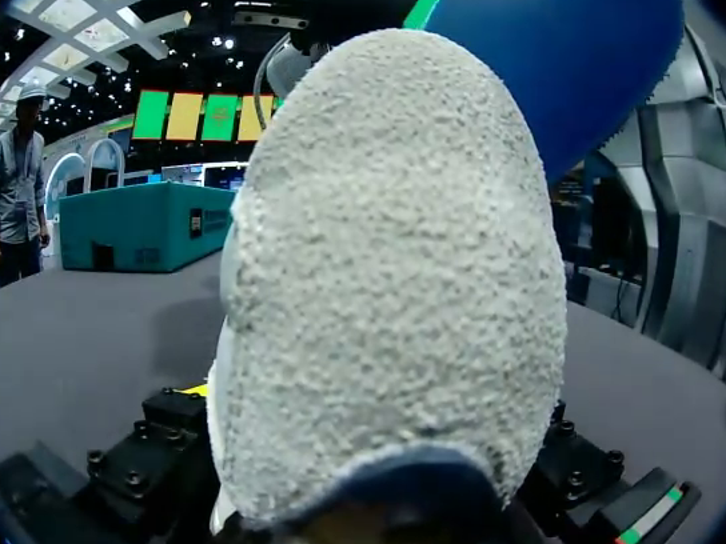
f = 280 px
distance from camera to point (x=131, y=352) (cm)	14.9
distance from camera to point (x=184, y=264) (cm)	41.8
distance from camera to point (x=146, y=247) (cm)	34.6
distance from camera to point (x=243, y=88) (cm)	414.6
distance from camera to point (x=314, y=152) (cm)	5.4
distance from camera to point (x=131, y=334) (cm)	17.4
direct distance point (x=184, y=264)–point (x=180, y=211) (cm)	9.3
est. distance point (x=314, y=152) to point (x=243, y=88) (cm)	578.8
